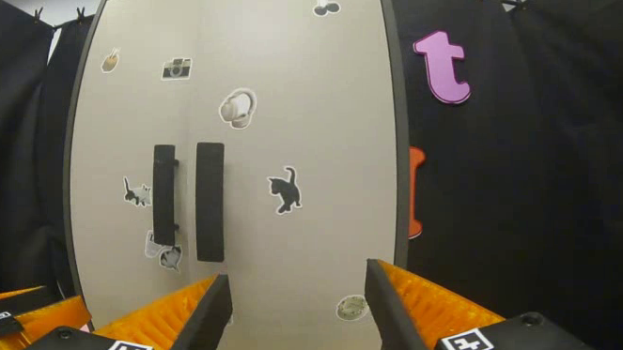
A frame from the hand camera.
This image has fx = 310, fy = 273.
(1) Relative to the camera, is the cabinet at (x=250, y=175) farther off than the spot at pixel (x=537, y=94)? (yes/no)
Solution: no
